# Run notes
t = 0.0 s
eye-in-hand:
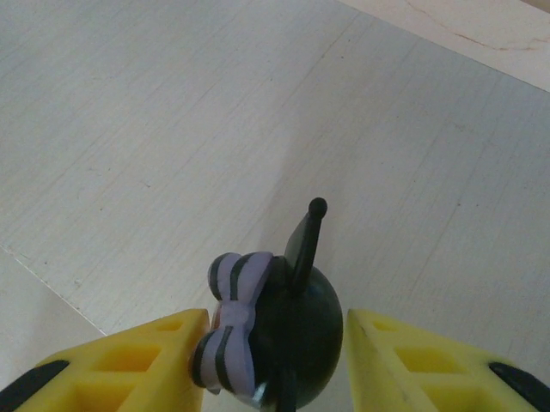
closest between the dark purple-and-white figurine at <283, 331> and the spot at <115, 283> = dark purple-and-white figurine at <283, 331>
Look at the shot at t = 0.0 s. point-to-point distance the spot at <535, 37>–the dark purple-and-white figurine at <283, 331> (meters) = 0.320
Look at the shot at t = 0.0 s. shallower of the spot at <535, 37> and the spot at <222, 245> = spot at <222, 245>
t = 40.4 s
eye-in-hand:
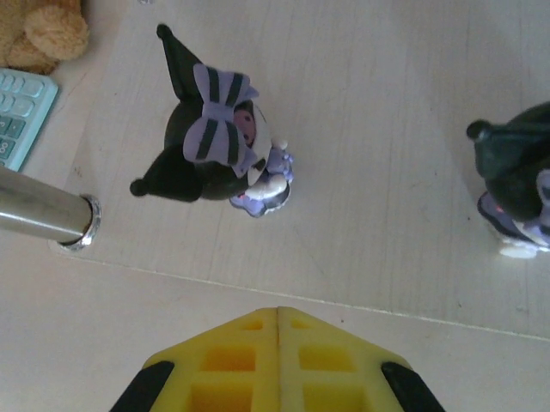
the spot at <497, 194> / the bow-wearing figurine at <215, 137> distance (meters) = 0.073
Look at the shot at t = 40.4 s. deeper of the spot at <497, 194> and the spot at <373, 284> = spot at <373, 284>
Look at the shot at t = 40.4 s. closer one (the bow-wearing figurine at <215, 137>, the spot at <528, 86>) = bow-wearing figurine at <215, 137>
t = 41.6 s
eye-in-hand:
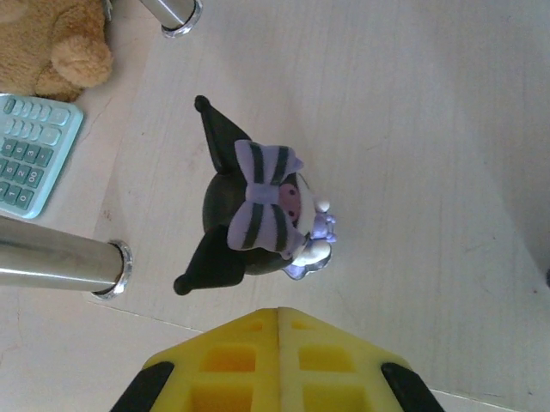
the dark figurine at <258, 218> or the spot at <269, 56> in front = dark figurine at <258, 218>
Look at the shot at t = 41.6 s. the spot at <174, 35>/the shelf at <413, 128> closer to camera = shelf at <413, 128>
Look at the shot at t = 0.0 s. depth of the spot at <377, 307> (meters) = 0.125
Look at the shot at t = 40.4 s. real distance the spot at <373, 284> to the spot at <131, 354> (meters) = 0.174
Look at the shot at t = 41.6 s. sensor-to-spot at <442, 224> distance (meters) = 0.117
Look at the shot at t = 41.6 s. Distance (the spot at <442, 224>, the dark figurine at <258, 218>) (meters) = 0.071
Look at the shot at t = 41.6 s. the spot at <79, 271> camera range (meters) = 0.149
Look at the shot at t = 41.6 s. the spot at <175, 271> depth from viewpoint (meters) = 0.157
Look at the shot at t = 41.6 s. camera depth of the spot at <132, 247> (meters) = 0.173
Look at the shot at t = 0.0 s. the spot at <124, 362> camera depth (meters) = 0.073
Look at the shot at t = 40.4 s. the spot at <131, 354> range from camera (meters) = 0.216
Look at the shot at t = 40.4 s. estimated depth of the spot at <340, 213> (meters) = 0.128
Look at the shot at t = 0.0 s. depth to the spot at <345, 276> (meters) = 0.129
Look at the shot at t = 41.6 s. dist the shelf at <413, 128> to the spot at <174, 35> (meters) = 0.160
